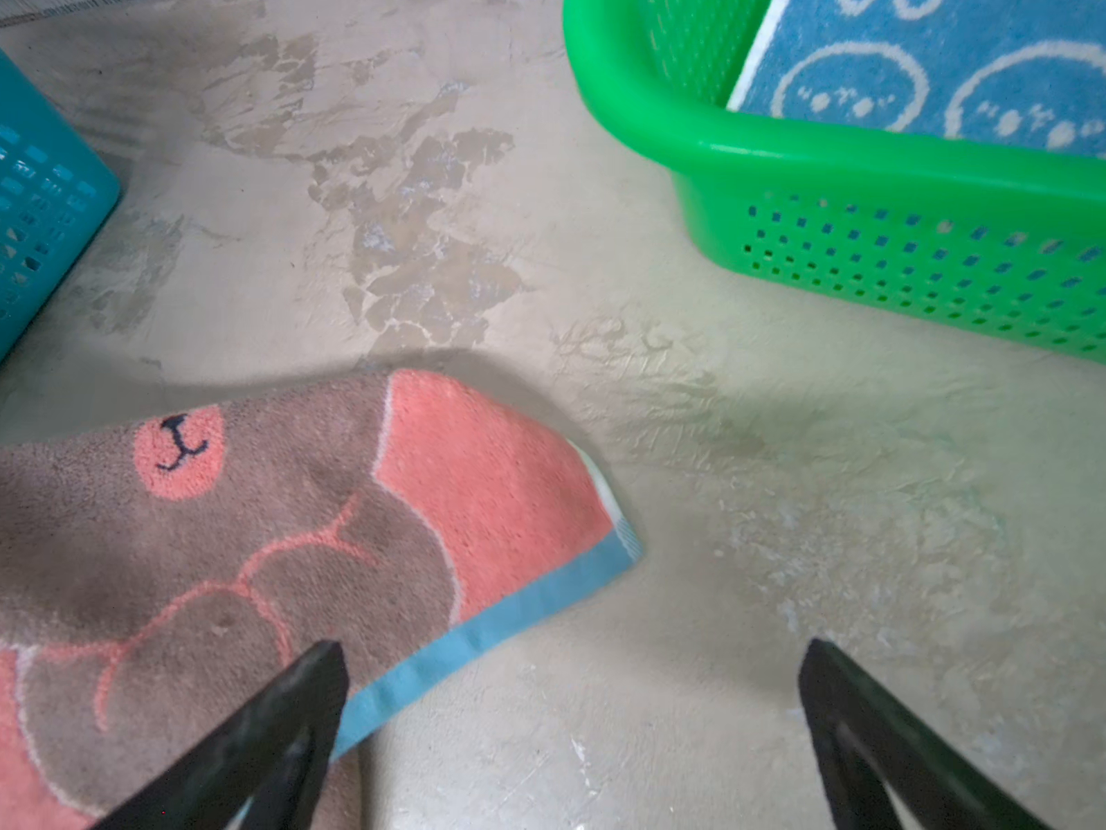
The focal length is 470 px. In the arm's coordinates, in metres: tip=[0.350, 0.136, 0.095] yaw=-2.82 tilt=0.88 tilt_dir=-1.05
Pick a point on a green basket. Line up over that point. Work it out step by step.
Green basket: pixel (1068, 237)
Where the gripper would land: (621, 647)
Offset right in the image ≈ 0.101 m
Offset up in the image ≈ 0.072 m
Image right, in the arm's axes = (cos(yaw), sin(yaw)) = (cos(-2.82), sin(-2.82)) = (-0.949, -0.316)
Image up, in the arm's axes = (-sin(yaw), cos(yaw)) = (0.316, -0.949)
Move = offset right · image right + offset up · image up = 0.101 · (-0.949, -0.316) + 0.072 · (0.316, -0.949) = (-0.073, -0.100) m
New position = tip + move = (0.350, 0.136) + (-0.073, -0.100) = (0.277, 0.036) m
Distance to move = √((-0.073)² + (-0.100)²) = 0.124 m
Already lined up (within 0.02 m)? 0.124 ≥ 0.02, so no
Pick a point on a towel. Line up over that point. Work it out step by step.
Towel: pixel (367, 511)
Where the gripper would land: (621, 647)
Offset right in the image ≈ -0.089 m
Offset up in the image ≈ 0.044 m
Image right, in the arm's axes = (cos(yaw), sin(yaw)) = (cos(-2.82), sin(-2.82)) = (-0.949, -0.316)
Image up, in the arm's axes = (-sin(yaw), cos(yaw)) = (0.316, -0.949)
Move = offset right · image right + offset up · image up = -0.089 · (-0.949, -0.316) + 0.044 · (0.316, -0.949) = (0.098, -0.014) m
New position = tip + move = (0.350, 0.136) + (0.098, -0.014) = (0.448, 0.122) m
Distance to move = √(0.098² + (-0.014)²) = 0.099 m
Already lined up (within 0.02 m)? 0.099 ≥ 0.02, so no
